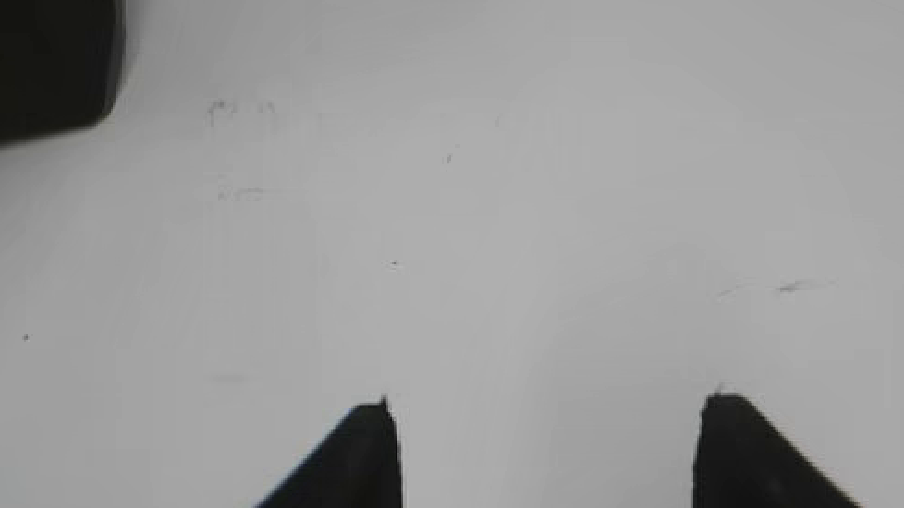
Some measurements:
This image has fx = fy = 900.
(1) What's the along-axis gap between the gripper tips and the bag seen at (32, 6)?
Solution: About 321 mm, forward only.
(2) Is the bag seen at (32, 6) on the gripper's right or left side?
Solution: From what I can see, left.
(3) How far vertically does the bag seen at (32, 6) sit from the gripper's forward line, in the gripper's own frame?
Solution: 19 mm up.
